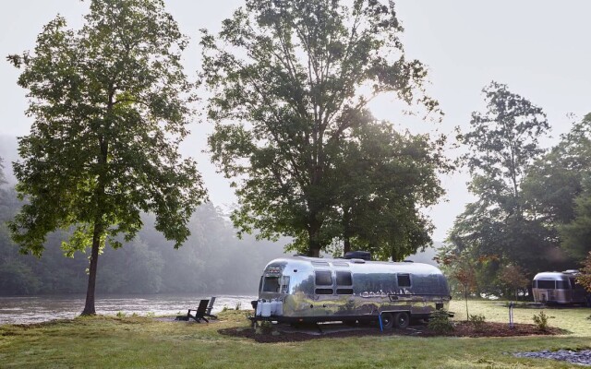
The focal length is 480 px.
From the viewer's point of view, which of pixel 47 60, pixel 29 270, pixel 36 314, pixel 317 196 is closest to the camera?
pixel 47 60

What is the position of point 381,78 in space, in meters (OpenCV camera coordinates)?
(5.26, -6.44, 29.11)

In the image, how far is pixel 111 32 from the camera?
80.6 ft

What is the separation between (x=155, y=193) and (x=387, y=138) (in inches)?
540

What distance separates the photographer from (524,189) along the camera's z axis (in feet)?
156

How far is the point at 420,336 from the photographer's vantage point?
17.0 metres

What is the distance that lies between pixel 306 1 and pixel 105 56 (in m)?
12.1

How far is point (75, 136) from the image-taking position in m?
22.3

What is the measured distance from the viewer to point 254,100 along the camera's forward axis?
3016 centimetres

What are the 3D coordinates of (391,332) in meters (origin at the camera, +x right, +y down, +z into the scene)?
(3.65, 5.65, 18.22)

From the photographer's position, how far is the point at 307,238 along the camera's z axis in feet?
107

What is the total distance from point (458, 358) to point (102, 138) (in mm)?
18316

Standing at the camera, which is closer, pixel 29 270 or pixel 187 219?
pixel 187 219

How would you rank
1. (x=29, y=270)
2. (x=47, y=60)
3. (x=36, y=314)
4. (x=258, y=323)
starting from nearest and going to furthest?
(x=258, y=323)
(x=47, y=60)
(x=36, y=314)
(x=29, y=270)

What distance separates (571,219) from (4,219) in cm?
7833

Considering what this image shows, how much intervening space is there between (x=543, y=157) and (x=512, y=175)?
3746 mm

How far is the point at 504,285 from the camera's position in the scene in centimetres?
5069

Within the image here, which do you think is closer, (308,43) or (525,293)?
(308,43)

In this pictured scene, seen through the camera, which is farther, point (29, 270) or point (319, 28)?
point (29, 270)

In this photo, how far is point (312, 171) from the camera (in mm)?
29328

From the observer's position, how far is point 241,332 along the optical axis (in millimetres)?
17359

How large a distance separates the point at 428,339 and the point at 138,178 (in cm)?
1537

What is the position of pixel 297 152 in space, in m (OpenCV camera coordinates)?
(0.14, -1.97, 29.55)
